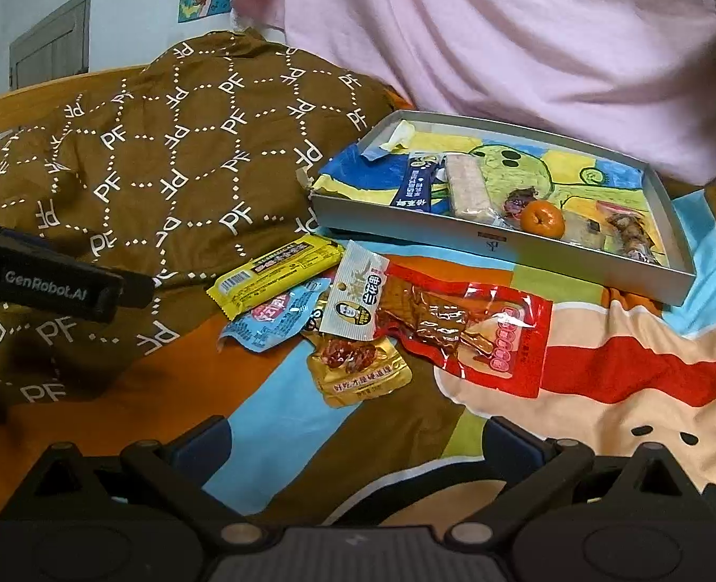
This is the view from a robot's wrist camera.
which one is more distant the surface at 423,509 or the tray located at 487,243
the tray located at 487,243
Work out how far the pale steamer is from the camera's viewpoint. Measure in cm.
I can't tell, because I don't see any pale steamer.
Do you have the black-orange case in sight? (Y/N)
N
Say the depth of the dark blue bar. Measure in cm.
37.8 cm
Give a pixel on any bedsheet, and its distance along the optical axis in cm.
259,413, 22.1 cm
